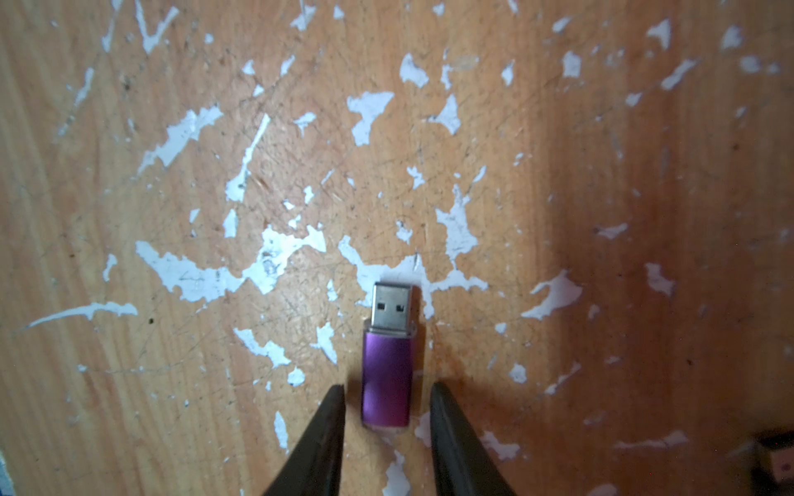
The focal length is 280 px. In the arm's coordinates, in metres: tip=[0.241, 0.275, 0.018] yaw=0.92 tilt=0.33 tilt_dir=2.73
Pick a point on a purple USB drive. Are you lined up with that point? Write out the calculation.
Purple USB drive: at (390, 329)
Going straight down, the gripper lands at: (391, 400)
Offset right in the picture ≈ 0.000 m
Offset up in the picture ≈ 0.024 m
Picture right, in the arm's axes = (cos(yaw), sin(yaw)) = (cos(0.92), sin(0.92)) = (0.606, 0.796)
Picture up, in the arm's axes = (-sin(yaw), cos(yaw)) = (-0.796, 0.606)
Move = offset right × picture right + offset up × picture up = 0.000 × (0.606, 0.796) + 0.024 × (-0.796, 0.606) = (-0.019, 0.015) m
New position = tip + move = (0.241, 0.275) + (-0.019, 0.015) = (0.222, 0.290) m
Distance to move = √((-0.019)² + 0.015²) = 0.024 m
Lined up (within 0.02 m)? 0.024 ≥ 0.02, so no
